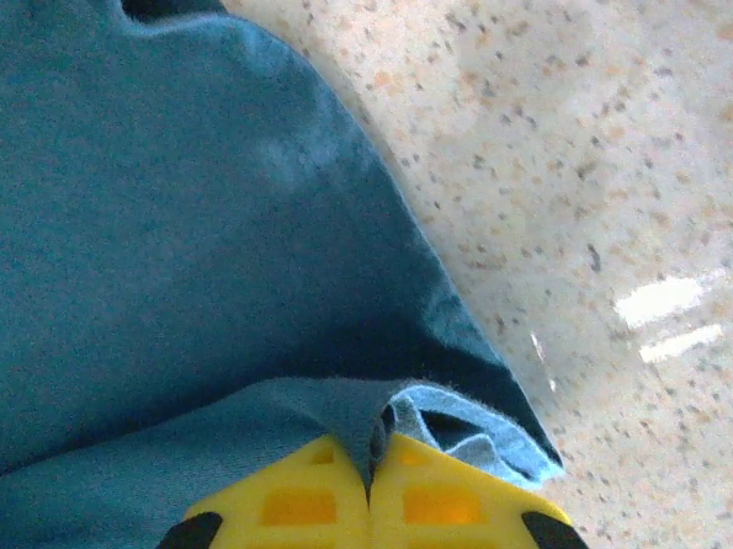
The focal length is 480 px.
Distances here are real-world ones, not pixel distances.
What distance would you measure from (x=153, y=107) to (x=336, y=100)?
0.055 metres

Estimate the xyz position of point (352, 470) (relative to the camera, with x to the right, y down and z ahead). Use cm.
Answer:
(-0.2, 3.1, 7.5)

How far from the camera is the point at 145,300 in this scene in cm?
16.0

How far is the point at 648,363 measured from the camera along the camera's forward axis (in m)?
0.137

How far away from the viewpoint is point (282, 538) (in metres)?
0.058

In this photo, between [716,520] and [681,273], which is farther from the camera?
[716,520]

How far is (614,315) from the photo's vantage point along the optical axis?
13.4 cm

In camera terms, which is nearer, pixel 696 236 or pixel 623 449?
pixel 696 236

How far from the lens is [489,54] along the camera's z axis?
116 mm

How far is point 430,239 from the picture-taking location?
0.458 feet

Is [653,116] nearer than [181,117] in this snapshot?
Yes

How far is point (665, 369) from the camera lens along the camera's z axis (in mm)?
137

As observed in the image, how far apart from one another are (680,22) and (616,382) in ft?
0.310

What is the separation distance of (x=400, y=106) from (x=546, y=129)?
37mm

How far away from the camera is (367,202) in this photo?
13.9cm

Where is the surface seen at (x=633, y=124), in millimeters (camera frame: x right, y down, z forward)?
(64, -36, 115)

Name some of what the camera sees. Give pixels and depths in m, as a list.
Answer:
- hem (494,428): 0.136 m

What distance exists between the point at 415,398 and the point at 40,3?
0.146 metres
